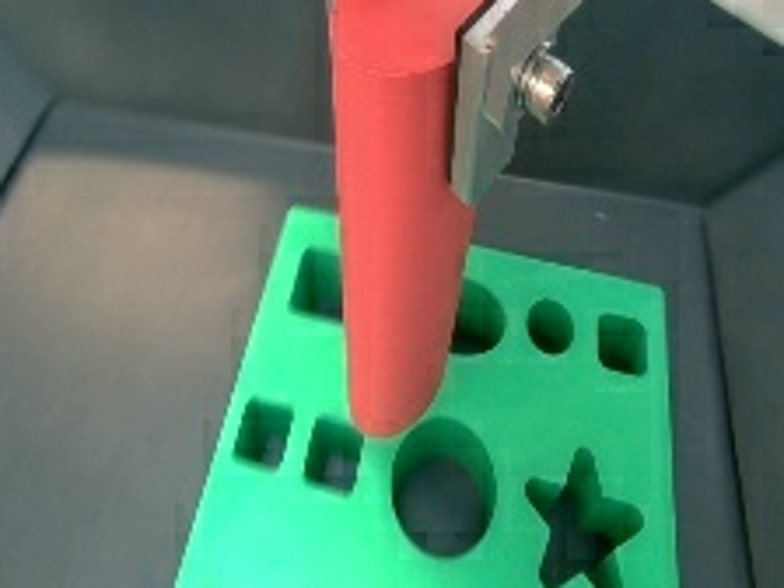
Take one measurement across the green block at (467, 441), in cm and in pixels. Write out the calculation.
True size ≈ 23.3 cm
Edges: (222, 441), (670, 441)
Apparent size = 670 - 222 = 448 px
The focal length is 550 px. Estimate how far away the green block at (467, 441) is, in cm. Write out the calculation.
Depth = focal length × true size / apparent size = 550 × 23.3 / 448 = 28.6 cm
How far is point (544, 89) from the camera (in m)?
0.112
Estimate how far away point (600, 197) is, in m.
0.409
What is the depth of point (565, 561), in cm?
29.8
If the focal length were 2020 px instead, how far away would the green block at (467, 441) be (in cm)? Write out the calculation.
Depth = focal length × true size / apparent size = 2020 × 23.3 / 448 = 105.1 cm
